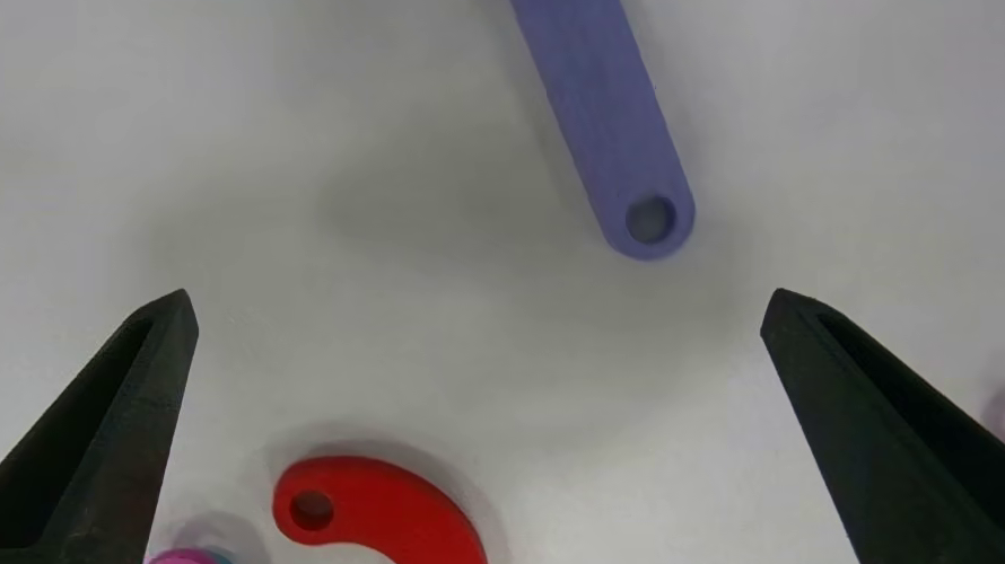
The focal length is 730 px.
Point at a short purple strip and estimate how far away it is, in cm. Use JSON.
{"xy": [597, 104], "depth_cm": 13.8}
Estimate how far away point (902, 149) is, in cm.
14.4
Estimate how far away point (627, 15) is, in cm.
14.0
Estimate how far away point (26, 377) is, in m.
0.163
